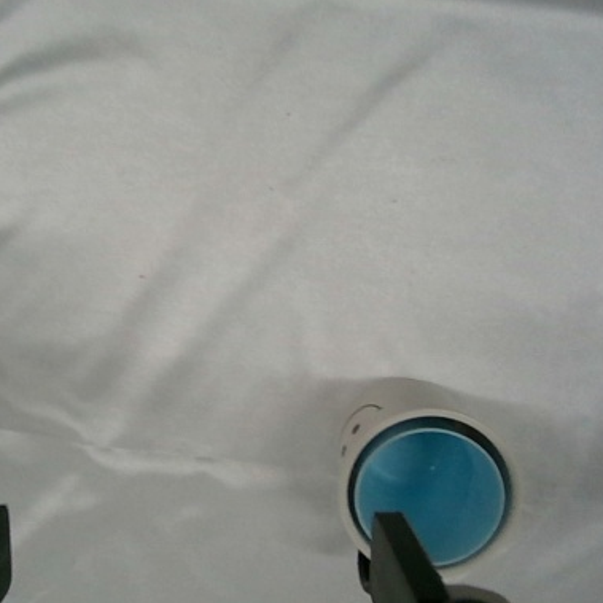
How far in front of the end effector tip, along its axis, is the cloth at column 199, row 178? Round it. Reply in plain English.
I'd say 25 centimeters.

To get the cloth straight ahead of the gripper, up or down in its camera view? Reply in plain English.
Up, toward the cloth.

